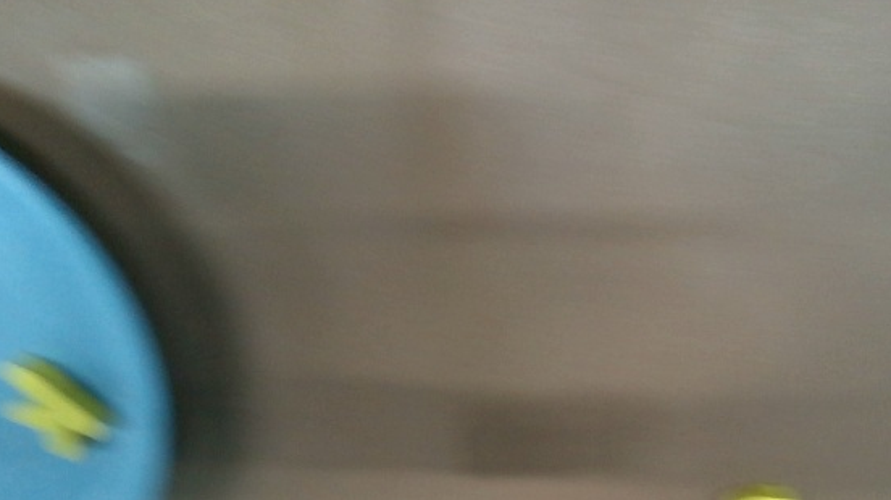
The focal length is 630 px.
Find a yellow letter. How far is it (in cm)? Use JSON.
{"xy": [57, 407], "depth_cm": 21.0}
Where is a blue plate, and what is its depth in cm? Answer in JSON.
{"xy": [47, 281], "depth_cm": 19.8}
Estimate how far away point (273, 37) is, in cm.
17.7
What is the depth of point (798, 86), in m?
0.17
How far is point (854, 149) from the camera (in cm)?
17.8
